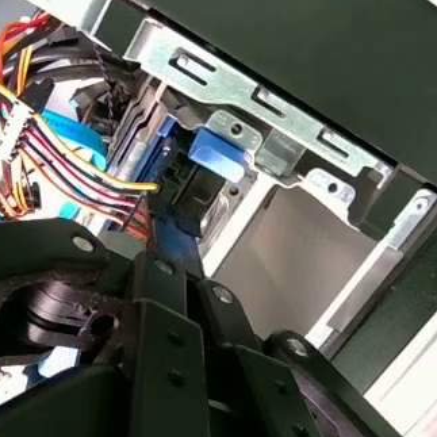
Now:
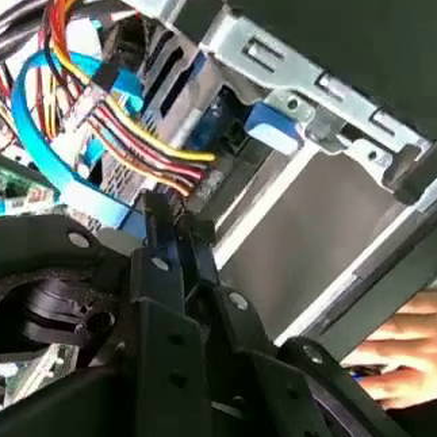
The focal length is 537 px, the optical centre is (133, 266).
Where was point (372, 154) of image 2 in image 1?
[332, 187]
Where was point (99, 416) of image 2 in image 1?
on the gripper
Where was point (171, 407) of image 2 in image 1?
on the gripper
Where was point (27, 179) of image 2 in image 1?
hidden
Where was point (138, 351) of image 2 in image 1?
on the gripper
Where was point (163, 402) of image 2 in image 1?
on the gripper
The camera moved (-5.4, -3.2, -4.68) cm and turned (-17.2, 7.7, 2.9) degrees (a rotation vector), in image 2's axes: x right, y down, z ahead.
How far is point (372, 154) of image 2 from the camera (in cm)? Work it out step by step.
In image 1: (332, 187)
Lens distortion: small
Corrected for the turn = (332, 187) rotated by (17.2, -7.7, -2.9) degrees = (259, 7)
Disparity in y = 7 - 154 = -147 px
Pixels from centre = 7 - 266 = -259 px
Depth = (focal length · move down - pixels from centre · move ahead) / disparity = (537 · (-3.2) - (-259) · (-4.68)) / (-147) = (-1718.4 - 1212.12) / (-147) = -2930.52 / (-147) = 19.9 cm
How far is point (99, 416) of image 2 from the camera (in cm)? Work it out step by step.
In image 1: it moves with the camera, so can't triangulate
Estimated depth ≈ 7.9 cm
